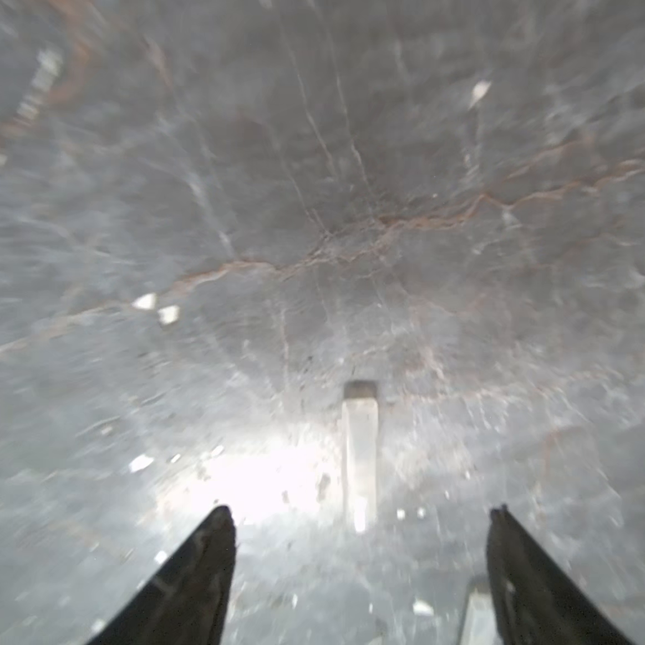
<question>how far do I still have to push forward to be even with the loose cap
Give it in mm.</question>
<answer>32 millimeters</answer>
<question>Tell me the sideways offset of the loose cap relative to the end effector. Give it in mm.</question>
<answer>3 millimeters left</answer>
